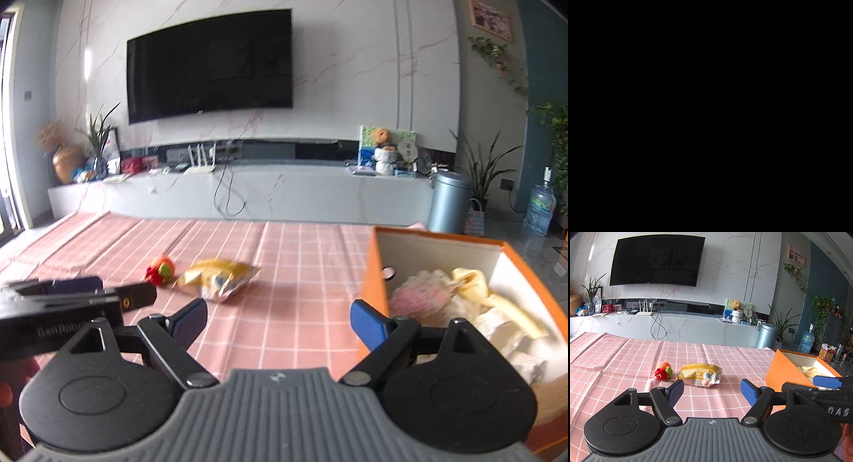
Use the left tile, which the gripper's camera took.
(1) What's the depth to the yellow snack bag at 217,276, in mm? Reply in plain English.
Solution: Seen from the camera, the yellow snack bag at 217,276 lies at a depth of 359 millimeters.
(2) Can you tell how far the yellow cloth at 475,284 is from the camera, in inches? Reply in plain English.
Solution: The yellow cloth at 475,284 lies at roughly 10.0 inches from the camera.
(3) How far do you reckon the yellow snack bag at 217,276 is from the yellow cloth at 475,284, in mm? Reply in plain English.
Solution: The yellow snack bag at 217,276 and the yellow cloth at 475,284 are 340 millimeters apart.
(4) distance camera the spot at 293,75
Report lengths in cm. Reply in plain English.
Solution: The range from the camera to the spot at 293,75 is 145.9 centimeters.
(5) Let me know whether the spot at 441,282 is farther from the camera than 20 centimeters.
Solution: yes
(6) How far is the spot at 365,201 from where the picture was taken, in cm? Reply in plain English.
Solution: In camera coordinates, the spot at 365,201 has a depth of 152.6 centimeters.
